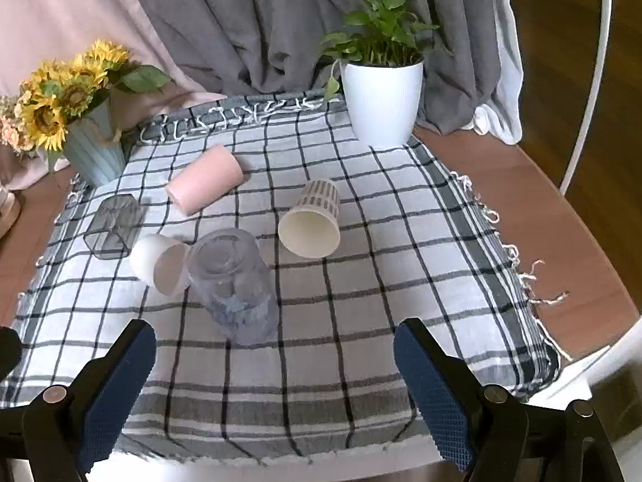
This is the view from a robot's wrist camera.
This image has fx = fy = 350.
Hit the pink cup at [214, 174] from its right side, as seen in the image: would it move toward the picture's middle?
No
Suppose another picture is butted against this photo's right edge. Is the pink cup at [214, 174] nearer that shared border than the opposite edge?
No
